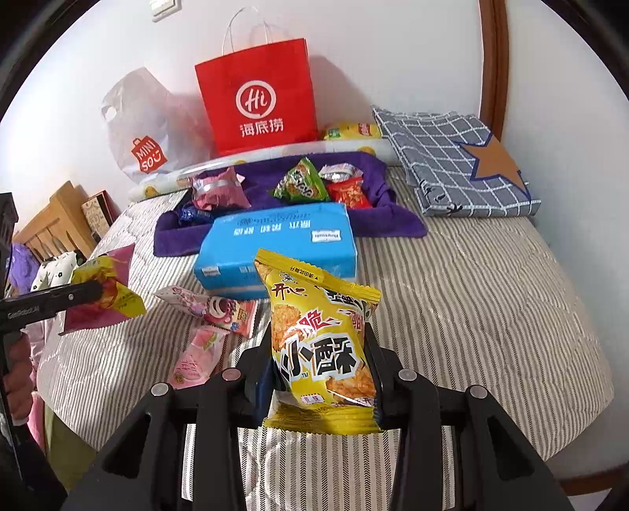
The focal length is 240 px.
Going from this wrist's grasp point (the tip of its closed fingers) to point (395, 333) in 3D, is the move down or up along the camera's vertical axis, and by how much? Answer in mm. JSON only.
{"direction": "down", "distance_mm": 24}

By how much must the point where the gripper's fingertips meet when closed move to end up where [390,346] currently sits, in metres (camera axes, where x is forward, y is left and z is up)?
(0.071, -0.063, -0.034)

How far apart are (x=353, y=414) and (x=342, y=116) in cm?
61.4

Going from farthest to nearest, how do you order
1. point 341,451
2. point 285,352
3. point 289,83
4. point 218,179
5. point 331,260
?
1. point 289,83
2. point 218,179
3. point 331,260
4. point 341,451
5. point 285,352

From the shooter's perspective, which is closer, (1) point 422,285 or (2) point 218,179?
(1) point 422,285

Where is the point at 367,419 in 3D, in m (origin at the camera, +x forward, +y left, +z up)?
(0.070, -0.016, -0.052)

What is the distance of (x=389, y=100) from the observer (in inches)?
18.71

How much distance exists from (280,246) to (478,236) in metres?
0.268

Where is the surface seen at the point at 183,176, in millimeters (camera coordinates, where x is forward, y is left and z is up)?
(441, 295, 198)

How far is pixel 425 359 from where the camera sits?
18.7 centimetres

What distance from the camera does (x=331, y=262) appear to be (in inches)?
8.24

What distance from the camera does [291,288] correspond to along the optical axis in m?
0.101

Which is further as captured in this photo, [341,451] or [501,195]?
[501,195]

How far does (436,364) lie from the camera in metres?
0.182

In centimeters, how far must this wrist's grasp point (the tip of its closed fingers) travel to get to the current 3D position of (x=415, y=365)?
11.1

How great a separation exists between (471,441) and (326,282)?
3.49 inches

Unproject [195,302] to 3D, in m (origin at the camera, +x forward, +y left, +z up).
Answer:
(0.219, 0.124, -0.035)

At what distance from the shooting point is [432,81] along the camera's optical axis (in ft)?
1.383

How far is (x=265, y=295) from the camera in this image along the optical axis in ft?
0.795

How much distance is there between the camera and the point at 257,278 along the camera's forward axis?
0.221m

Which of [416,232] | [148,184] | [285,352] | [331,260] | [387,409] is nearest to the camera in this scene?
[387,409]

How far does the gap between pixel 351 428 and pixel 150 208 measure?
57.7cm

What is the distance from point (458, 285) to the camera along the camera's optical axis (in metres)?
0.238

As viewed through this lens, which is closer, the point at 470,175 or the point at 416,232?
the point at 416,232

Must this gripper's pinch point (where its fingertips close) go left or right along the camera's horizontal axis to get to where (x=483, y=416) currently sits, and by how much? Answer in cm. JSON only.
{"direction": "right", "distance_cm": 4.9}

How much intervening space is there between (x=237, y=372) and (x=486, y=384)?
0.208m

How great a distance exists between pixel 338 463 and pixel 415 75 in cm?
71.2
